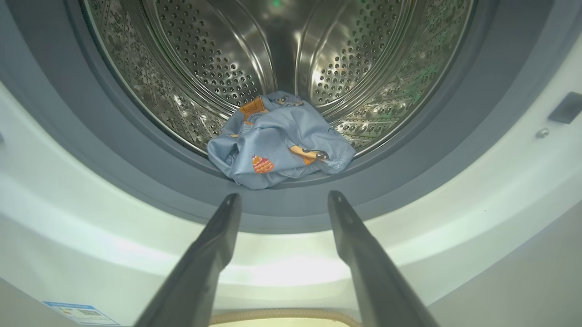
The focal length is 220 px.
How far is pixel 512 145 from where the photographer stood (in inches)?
6.81

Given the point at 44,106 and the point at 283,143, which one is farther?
the point at 283,143

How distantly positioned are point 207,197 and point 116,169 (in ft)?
0.244

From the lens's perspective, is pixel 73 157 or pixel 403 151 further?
pixel 403 151

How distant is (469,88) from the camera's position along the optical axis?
6.32 inches

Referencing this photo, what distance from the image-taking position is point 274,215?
21.1 centimetres

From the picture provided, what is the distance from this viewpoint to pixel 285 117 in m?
0.233

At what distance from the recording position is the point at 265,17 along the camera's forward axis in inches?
14.32

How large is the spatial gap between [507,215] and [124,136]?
1.171 ft

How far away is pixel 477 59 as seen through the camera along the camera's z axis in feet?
0.506

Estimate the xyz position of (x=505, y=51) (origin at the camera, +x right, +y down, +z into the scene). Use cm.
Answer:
(13.8, -6.9, 13.6)

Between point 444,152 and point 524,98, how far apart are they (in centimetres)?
6.0

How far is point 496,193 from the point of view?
0.648 ft

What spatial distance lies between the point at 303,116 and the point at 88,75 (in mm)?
184

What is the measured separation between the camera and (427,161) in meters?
0.185

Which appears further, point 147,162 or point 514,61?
point 147,162

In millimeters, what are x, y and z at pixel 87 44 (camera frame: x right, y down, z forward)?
(-148, -83, 153)
